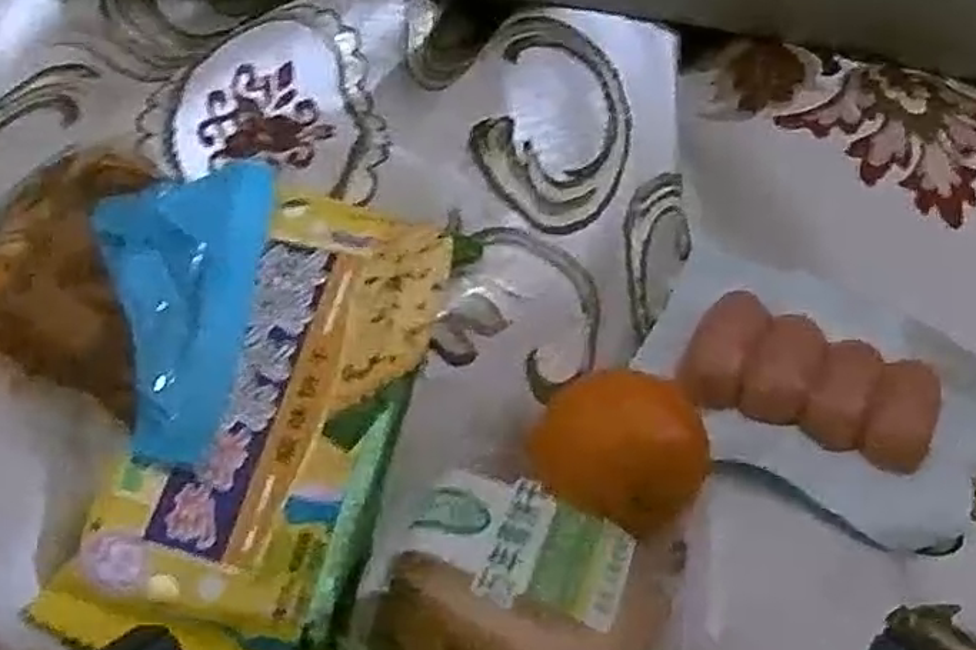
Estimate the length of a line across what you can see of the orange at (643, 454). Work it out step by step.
Actual size ≈ 3.7 cm
Endpoints: (547, 402), (702, 486)
Size in pixels = √((702 − 547)² + (486 − 402)²) = 176 px
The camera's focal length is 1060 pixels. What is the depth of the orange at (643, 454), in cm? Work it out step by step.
Distance = focal length × actual size / size in pixels = 1060 × 3.7 / 176 = 22.3 cm
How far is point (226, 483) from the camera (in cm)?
19.4
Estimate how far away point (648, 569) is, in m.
0.20
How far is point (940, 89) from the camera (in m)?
0.30
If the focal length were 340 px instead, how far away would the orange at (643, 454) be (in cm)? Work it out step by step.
Distance = focal length × actual size / size in pixels = 340 × 3.7 / 176 = 7.1 cm
